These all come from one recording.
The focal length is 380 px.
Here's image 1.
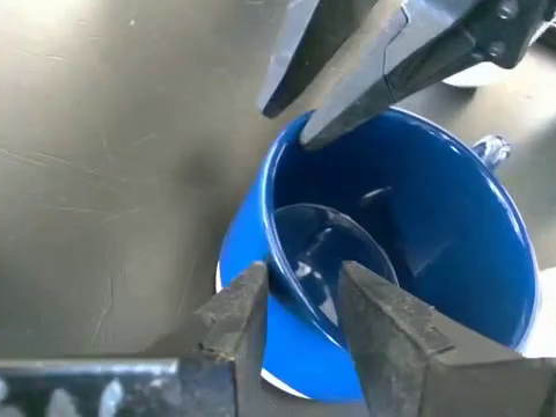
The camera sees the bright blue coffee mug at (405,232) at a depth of 7 inches.
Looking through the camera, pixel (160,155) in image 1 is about 7 inches away.
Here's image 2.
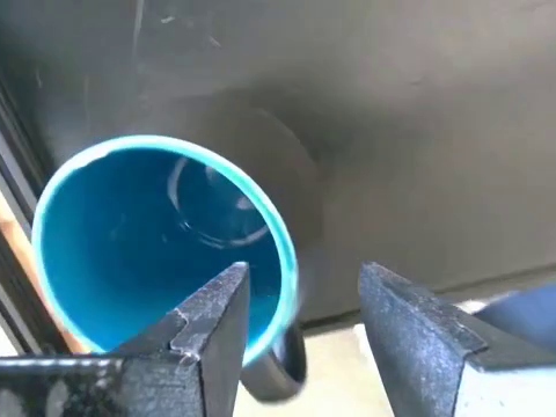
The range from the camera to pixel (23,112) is 9 inches.
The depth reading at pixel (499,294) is 9 inches.
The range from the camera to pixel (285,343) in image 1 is 4 inches.
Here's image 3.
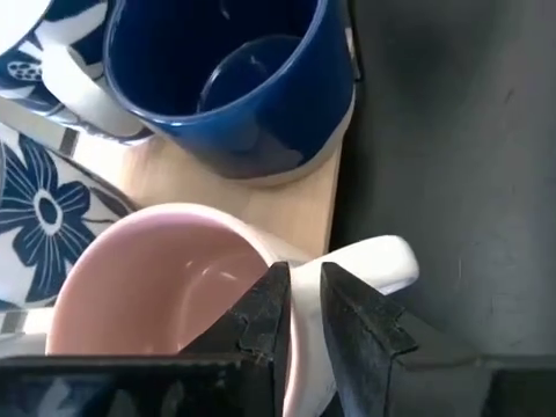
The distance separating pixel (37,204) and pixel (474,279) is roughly 9 inches.
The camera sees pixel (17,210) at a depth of 6 inches.
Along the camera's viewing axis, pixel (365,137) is 10 inches out.
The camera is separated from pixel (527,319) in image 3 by 8 inches.
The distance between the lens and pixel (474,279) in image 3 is 8 inches.
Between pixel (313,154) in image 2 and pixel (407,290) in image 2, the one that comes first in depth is pixel (407,290) in image 2.
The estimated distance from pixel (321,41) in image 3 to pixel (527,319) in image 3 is 7 inches.
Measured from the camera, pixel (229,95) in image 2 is 8 inches away.
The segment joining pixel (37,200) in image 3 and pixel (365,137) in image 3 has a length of 8 inches.
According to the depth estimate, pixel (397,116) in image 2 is 8 inches from the camera.
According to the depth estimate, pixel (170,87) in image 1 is 8 inches from the camera.
